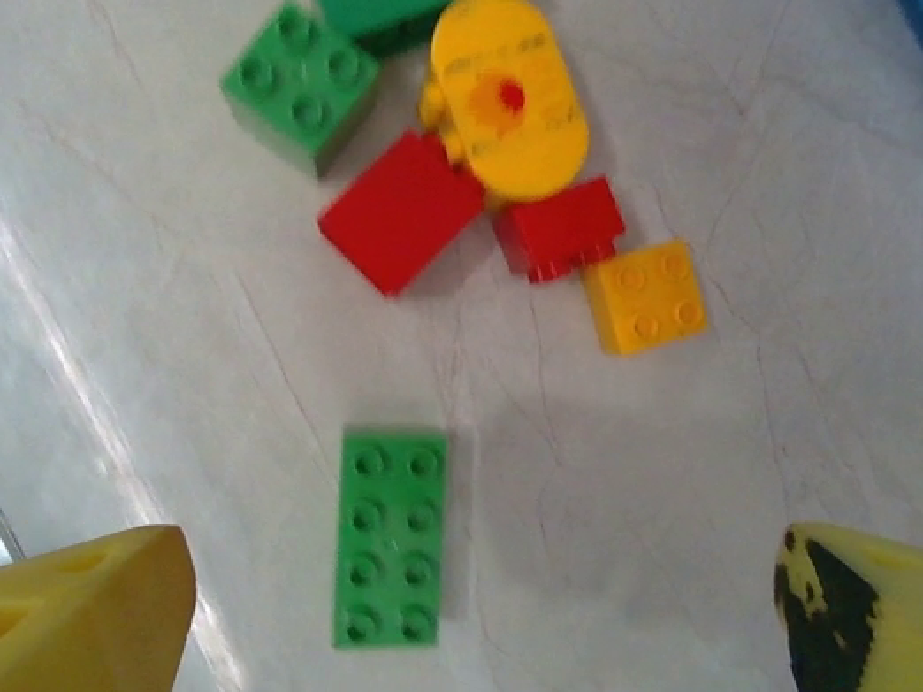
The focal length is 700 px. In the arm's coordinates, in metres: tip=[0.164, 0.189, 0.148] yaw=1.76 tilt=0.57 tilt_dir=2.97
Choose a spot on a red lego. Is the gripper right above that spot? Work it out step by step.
Red lego: at (396, 211)
Spot straight below the gripper: (395, 445)
Offset right in the image: about 0.000 m
Offset up in the image: about 0.067 m
Image right, in the arm's axes = (cos(yaw), sin(yaw)) = (cos(1.76), sin(1.76)) = (-0.188, 0.982)
Image up, in the arm's axes = (-sin(yaw), cos(yaw)) = (-0.982, -0.188)
Move = offset right * image right + offset up * image up = 0.000 * (-0.188, 0.982) + 0.067 * (-0.982, -0.188) = (-0.066, -0.013) m
New position = tip + move = (0.164, 0.189) + (-0.066, -0.013) = (0.098, 0.176) m
Distance to move = sqrt((-0.066)^2 + (-0.013)^2) = 0.067 m
Lined up (within 0.02 m)? 0.067 >= 0.02, so no
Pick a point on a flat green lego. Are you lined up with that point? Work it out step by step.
Flat green lego: at (389, 537)
Spot straight below the gripper: (395, 445)
Offset right in the image: about -0.001 m
Offset up in the image: about -0.027 m
Image right, in the arm's axes = (cos(yaw), sin(yaw)) = (cos(1.76), sin(1.76)) = (-0.188, 0.982)
Image up, in the arm's axes = (-sin(yaw), cos(yaw)) = (-0.982, -0.188)
Move = offset right * image right + offset up * image up = -0.001 * (-0.188, 0.982) + (-0.027) * (-0.982, -0.188) = (0.027, 0.004) m
New position = tip + move = (0.164, 0.189) + (0.027, 0.004) = (0.191, 0.193) m
Distance to move = sqrt(0.027^2 + 0.004^2) = 0.027 m
Lined up (within 0.02 m)? 0.027 >= 0.02, so no
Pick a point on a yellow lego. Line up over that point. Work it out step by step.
Yellow lego: at (644, 299)
Spot straight below the gripper: (395, 445)
Offset right in the image: about 0.081 m
Offset up in the image: about 0.044 m
Image right, in the arm's axes = (cos(yaw), sin(yaw)) = (cos(1.76), sin(1.76)) = (-0.188, 0.982)
Image up, in the arm's axes = (-sin(yaw), cos(yaw)) = (-0.982, -0.188)
Move = offset right * image right + offset up * image up = 0.081 * (-0.188, 0.982) + 0.044 * (-0.982, -0.188) = (-0.058, 0.071) m
New position = tip + move = (0.164, 0.189) + (-0.058, 0.071) = (0.106, 0.260) m
Distance to move = sqrt((-0.058)^2 + 0.071^2) = 0.092 m
Lined up before moving (within 0.02 m)? 0.092 >= 0.02, so no
